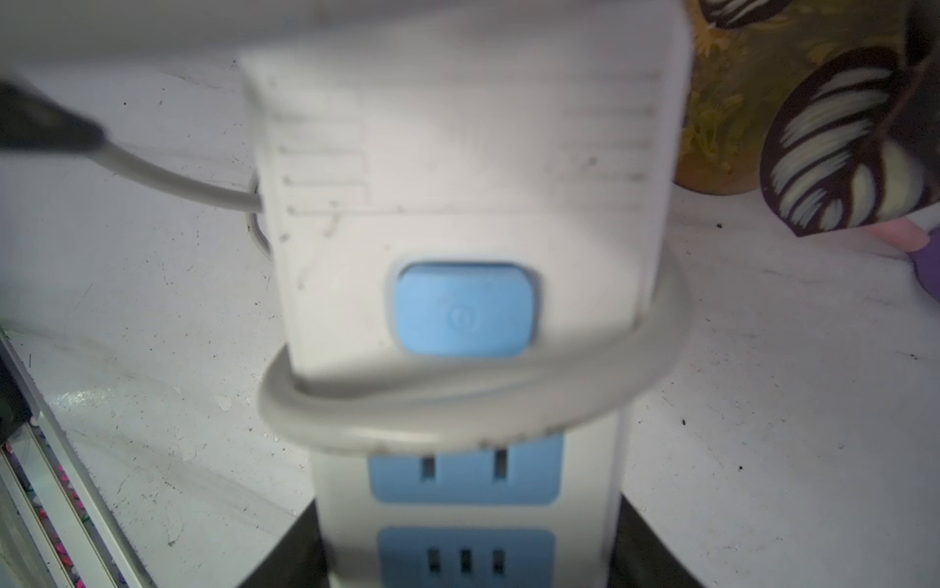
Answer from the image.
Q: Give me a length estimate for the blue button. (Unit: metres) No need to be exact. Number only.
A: 0.02
